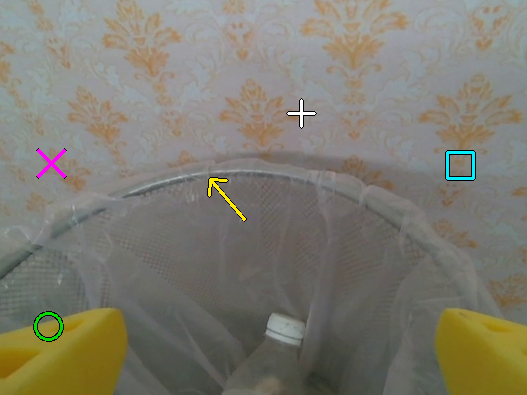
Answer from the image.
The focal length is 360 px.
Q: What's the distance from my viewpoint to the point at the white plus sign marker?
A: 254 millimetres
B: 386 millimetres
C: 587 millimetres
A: A: 254 millimetres
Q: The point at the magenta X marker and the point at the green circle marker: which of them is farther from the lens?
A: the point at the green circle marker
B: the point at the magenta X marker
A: B: the point at the magenta X marker
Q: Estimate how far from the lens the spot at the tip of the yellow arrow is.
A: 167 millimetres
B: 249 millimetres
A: B: 249 millimetres
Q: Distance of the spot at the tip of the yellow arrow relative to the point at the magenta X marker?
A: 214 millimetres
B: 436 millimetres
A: A: 214 millimetres
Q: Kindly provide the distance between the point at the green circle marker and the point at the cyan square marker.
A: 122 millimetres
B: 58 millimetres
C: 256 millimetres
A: C: 256 millimetres
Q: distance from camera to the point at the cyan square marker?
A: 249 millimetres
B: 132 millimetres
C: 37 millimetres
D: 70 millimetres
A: A: 249 millimetres
